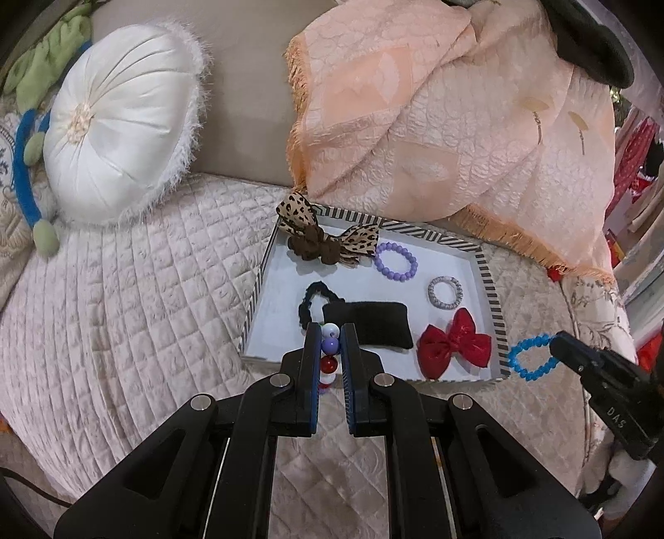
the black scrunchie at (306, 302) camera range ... 11.5 inches
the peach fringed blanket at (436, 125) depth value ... 12.4 inches
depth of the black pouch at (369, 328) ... 10.3 inches
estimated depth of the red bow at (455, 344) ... 11.0 inches
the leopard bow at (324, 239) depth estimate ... 13.1 inches
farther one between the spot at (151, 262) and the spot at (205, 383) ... The spot at (151, 262)
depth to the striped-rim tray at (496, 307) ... 12.4 inches
